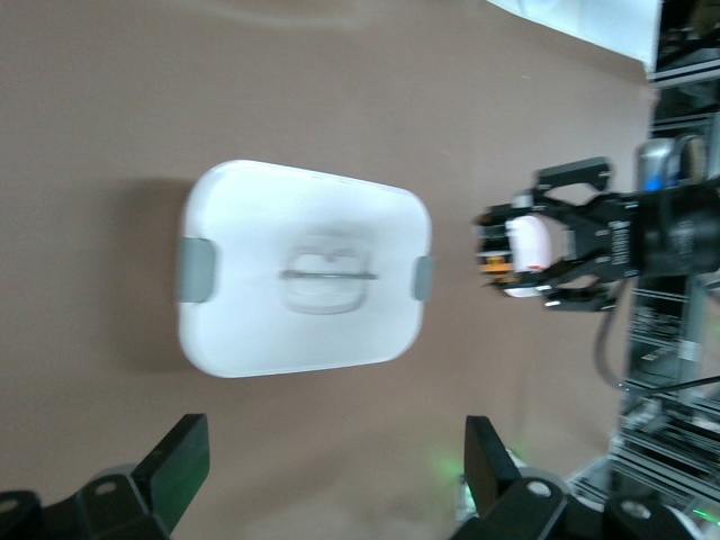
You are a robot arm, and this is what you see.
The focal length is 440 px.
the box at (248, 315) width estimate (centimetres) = 23.9
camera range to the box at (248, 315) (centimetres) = 48.0
